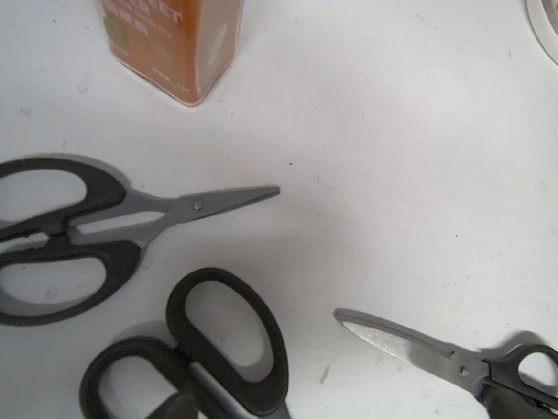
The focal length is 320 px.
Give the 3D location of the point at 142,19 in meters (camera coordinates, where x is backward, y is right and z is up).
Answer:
(-0.129, -0.046, 0.063)

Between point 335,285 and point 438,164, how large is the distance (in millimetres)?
105

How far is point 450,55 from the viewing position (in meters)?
0.225

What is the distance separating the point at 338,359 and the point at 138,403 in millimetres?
86

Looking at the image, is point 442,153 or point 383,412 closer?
point 383,412

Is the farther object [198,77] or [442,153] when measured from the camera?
[442,153]

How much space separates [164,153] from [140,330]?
2.90 inches

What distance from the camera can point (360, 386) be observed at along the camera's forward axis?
0.512 ft

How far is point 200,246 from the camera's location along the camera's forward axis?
0.517 feet

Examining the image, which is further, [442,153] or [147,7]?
[442,153]

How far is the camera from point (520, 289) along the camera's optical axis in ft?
0.628

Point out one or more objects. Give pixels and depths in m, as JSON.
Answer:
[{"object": "orange spice bottle", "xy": [168, 16], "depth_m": 0.121}]

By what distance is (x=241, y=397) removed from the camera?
137 millimetres

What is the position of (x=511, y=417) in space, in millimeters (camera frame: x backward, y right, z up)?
(-71, 60, -51)

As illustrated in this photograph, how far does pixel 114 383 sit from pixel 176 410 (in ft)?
0.200

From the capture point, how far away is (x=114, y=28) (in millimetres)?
144

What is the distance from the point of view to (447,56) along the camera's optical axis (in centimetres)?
22.4

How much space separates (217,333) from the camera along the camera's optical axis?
0.150m
